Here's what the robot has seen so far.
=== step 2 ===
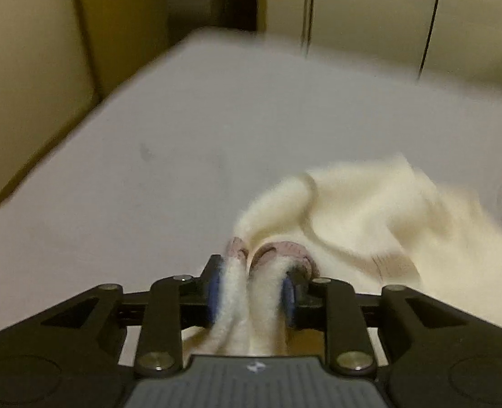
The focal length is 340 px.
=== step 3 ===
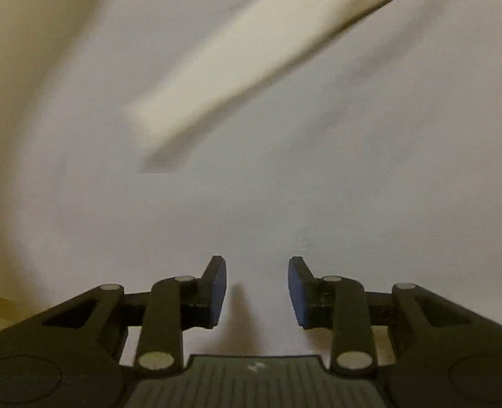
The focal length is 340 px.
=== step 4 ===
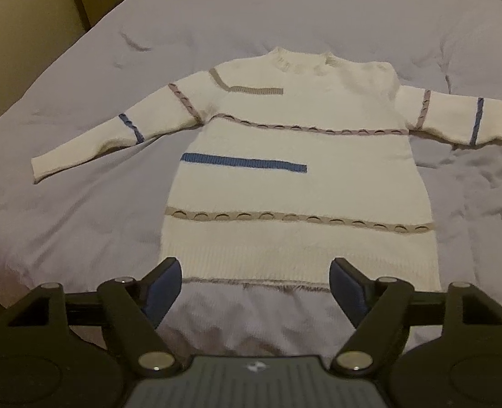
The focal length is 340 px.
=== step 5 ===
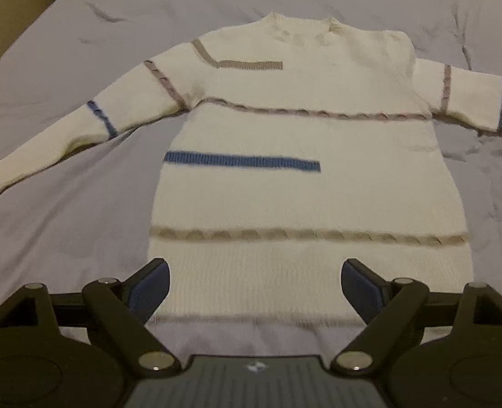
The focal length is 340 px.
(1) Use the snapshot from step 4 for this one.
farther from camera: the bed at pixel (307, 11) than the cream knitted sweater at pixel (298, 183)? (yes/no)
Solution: yes
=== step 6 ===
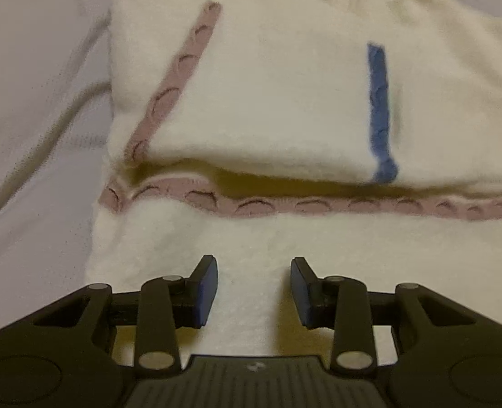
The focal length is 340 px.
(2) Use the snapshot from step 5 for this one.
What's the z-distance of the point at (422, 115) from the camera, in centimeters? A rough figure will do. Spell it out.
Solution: fifty-three centimetres
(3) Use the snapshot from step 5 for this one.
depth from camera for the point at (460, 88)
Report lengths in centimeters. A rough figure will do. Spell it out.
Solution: fifty-six centimetres
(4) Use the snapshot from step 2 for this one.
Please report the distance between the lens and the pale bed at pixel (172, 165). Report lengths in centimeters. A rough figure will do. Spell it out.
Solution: seventy-five centimetres
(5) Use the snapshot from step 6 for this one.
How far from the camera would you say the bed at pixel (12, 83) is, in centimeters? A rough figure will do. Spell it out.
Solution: twenty centimetres
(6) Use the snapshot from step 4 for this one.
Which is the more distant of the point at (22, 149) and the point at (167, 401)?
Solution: the point at (22, 149)
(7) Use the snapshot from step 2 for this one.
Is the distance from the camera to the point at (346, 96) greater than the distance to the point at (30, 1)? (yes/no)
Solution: no
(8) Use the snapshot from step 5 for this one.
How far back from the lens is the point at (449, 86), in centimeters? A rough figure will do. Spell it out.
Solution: fifty-seven centimetres
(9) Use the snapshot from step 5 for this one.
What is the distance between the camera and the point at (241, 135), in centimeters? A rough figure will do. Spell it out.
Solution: fifty-one centimetres
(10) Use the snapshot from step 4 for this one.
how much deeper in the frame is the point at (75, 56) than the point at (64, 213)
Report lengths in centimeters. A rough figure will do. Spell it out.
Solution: thirty-two centimetres
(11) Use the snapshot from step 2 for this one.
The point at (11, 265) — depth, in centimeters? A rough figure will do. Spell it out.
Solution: fifty-five centimetres
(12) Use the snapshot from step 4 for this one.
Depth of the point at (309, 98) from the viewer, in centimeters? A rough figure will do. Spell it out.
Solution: seventy-two centimetres
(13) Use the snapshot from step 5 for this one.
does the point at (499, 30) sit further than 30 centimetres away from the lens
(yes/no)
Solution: yes
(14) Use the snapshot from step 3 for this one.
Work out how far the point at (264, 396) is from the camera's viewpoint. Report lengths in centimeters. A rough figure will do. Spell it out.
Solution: five centimetres
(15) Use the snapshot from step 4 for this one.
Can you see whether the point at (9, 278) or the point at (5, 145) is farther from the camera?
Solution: the point at (5, 145)
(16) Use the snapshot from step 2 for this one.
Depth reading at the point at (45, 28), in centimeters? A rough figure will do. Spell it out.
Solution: one hundred forty-four centimetres
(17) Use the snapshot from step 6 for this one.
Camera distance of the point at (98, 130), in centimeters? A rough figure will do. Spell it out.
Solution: nineteen centimetres
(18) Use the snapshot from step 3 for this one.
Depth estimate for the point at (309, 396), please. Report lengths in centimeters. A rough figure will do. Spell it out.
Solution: five centimetres
